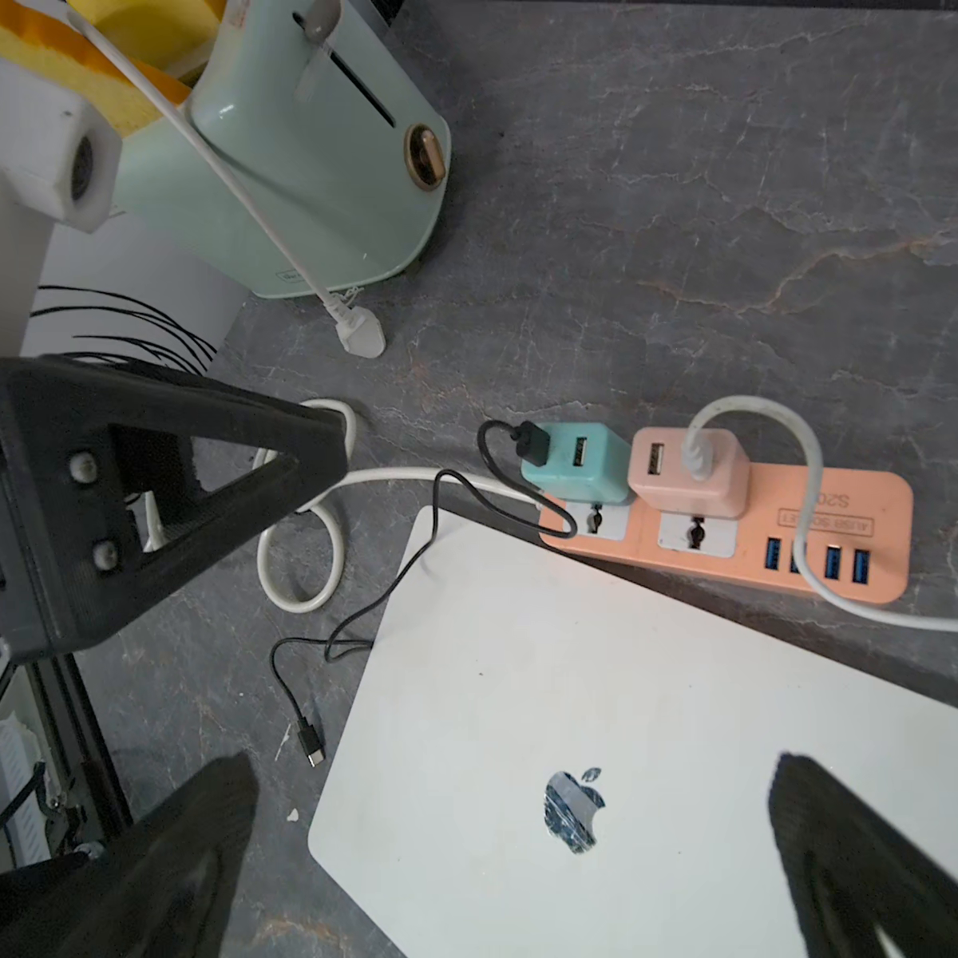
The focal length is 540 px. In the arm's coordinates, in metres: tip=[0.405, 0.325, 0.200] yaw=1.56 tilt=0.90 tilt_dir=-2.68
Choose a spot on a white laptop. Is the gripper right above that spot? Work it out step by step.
White laptop: at (575, 723)
Spot straight below the gripper: (711, 713)
Error right in the picture ≈ -0.065 m
Error up in the picture ≈ -0.008 m
Picture right, in the arm's axes = (cos(yaw), sin(yaw)) = (cos(1.56), sin(1.56)) = (0.011, 1.000)
Picture up, in the arm's axes = (-sin(yaw), cos(yaw)) = (-1.000, 0.011)
Move = error right * picture right + error up * picture up = -0.065 * (0.011, 1.000) + (-0.008) * (-1.000, 0.011) = (0.007, -0.065) m
New position = tip + move = (0.405, 0.325) + (0.007, -0.065) = (0.412, 0.260) m
Length of the move = sqrt(0.007^2 + (-0.065)^2) = 0.065 m
Lined up (within 0.02 m)? 0.065 >= 0.02, so no
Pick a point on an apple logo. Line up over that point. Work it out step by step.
Apple logo: at (575, 800)
Spot straight below the gripper: (711, 713)
Error right in the picture ≈ -0.067 m
Error up in the picture ≈ -0.040 m
Picture right, in the arm's axes = (cos(yaw), sin(yaw)) = (cos(1.56), sin(1.56)) = (0.011, 1.000)
Picture up, in the arm's axes = (-sin(yaw), cos(yaw)) = (-1.000, 0.011)
Move = error right * picture right + error up * picture up = -0.067 * (0.011, 1.000) + (-0.040) * (-1.000, 0.011) = (0.039, -0.067) m
New position = tip + move = (0.405, 0.325) + (0.039, -0.067) = (0.444, 0.258) m
Length of the move = sqrt(0.039^2 + (-0.067)^2) = 0.078 m
Lined up before the move (within 0.02 m)? 0.078 >= 0.02, so no
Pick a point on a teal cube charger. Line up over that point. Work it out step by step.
Teal cube charger: at (586, 467)
Spot straight below the gripper: (711, 713)
Error right in the picture ≈ -0.029 m
Error up in the picture ≈ 0.093 m
Picture right, in the arm's axes = (cos(yaw), sin(yaw)) = (cos(1.56), sin(1.56)) = (0.011, 1.000)
Picture up, in the arm's axes = (-sin(yaw), cos(yaw)) = (-1.000, 0.011)
Move = error right * picture right + error up * picture up = -0.029 * (0.011, 1.000) + 0.093 * (-1.000, 0.011) = (-0.093, -0.028) m
New position = tip + move = (0.405, 0.325) + (-0.093, -0.028) = (0.312, 0.297) m
Length of the move = sqrt((-0.093)^2 + (-0.028)^2) = 0.097 m
Lined up before the move (within 0.02 m)? 0.097 >= 0.02, so no
